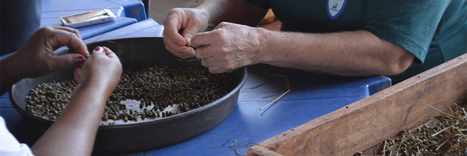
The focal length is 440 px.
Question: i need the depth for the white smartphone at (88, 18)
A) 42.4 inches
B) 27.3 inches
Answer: A) 42.4 inches

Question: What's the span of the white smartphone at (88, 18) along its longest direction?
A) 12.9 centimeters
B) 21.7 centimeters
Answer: A) 12.9 centimeters

